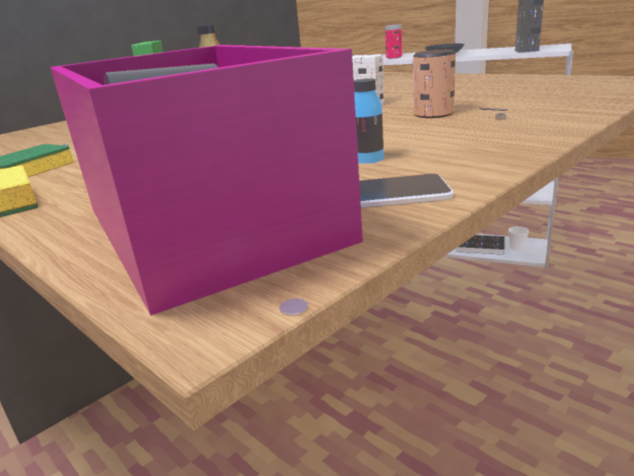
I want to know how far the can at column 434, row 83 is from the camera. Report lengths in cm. 88.8 cm.
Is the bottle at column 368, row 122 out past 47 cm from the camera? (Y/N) Y.
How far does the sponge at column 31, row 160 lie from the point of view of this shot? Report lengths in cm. 80.1 cm.
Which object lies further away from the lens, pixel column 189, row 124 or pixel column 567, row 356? Pixel column 567, row 356.
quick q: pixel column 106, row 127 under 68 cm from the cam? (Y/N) Y.
